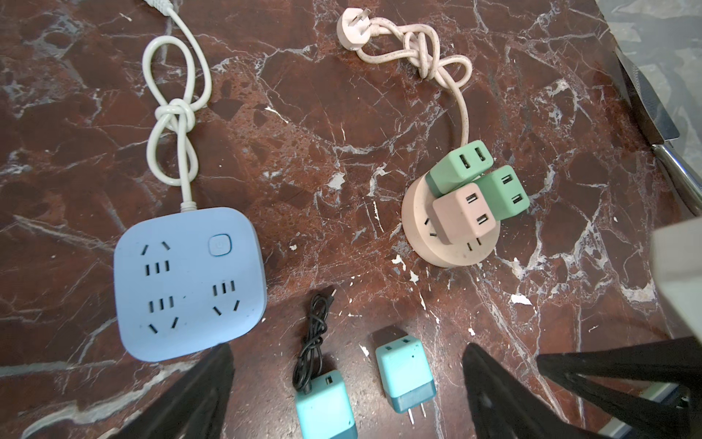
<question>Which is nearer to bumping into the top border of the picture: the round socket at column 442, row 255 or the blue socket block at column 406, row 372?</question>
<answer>The round socket.</answer>
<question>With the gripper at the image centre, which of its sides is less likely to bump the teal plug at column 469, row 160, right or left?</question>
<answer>Left.</answer>
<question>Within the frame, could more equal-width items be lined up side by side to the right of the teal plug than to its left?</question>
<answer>No.</answer>
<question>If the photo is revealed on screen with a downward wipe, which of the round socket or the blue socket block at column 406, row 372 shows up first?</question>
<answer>The round socket.</answer>
